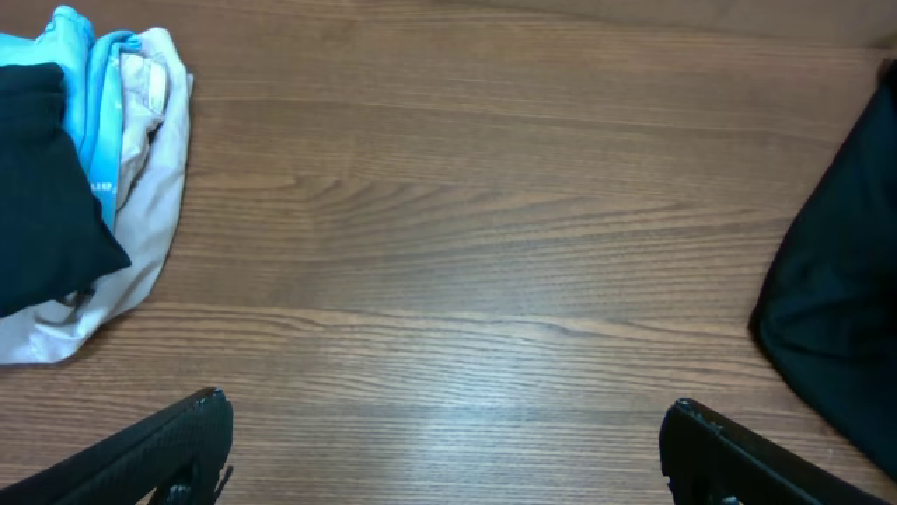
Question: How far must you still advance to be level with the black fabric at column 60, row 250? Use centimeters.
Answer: Close to 15.7 centimeters.

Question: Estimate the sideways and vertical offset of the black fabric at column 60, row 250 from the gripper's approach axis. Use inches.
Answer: Move 8.6 inches to the left and 1.5 inches down.

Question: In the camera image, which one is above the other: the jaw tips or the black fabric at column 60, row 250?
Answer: In the camera image, the black fabric at column 60, row 250 is above the jaw tips.

